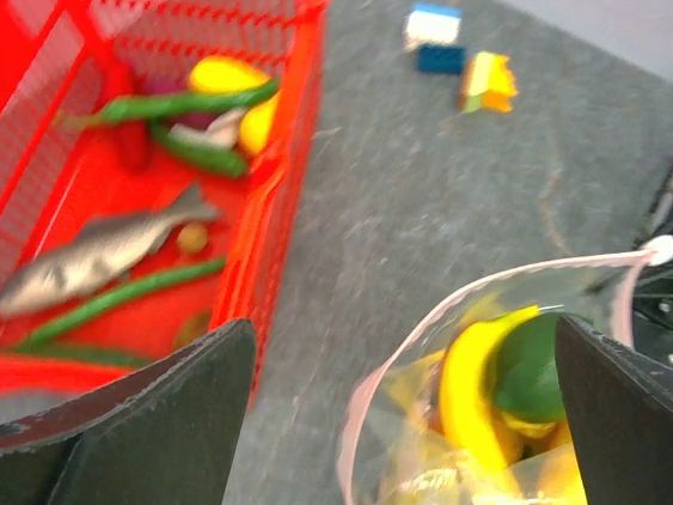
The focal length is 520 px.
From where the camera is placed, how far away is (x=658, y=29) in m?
0.665

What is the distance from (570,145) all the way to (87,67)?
574 millimetres

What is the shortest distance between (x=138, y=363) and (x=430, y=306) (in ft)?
0.906

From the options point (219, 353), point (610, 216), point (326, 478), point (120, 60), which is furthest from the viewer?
point (120, 60)

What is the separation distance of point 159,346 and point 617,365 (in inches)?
18.89

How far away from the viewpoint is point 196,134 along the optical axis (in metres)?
0.603

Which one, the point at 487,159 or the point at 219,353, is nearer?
the point at 219,353

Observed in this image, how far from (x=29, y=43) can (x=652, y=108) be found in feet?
2.372

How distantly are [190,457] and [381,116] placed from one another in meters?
0.586

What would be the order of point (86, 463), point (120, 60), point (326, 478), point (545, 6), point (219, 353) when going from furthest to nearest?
1. point (545, 6)
2. point (120, 60)
3. point (326, 478)
4. point (219, 353)
5. point (86, 463)

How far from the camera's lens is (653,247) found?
0.247m

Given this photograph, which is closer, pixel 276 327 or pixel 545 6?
pixel 276 327

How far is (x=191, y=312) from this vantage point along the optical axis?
0.531 m

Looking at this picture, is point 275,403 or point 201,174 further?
point 201,174

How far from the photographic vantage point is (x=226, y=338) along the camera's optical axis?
0.130 metres

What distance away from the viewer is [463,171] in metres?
0.605

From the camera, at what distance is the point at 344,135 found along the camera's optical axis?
0.634 m

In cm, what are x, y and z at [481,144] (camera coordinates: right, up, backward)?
(17.9, 13.4, -62.4)

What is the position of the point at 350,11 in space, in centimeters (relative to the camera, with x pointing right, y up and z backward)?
(2.2, 34.1, -73.9)

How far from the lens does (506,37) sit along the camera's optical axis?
2.334 ft

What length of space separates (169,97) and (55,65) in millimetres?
113

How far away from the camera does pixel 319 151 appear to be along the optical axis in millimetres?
625

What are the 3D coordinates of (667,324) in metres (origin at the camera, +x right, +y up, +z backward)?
(0.347, -0.076, -0.496)
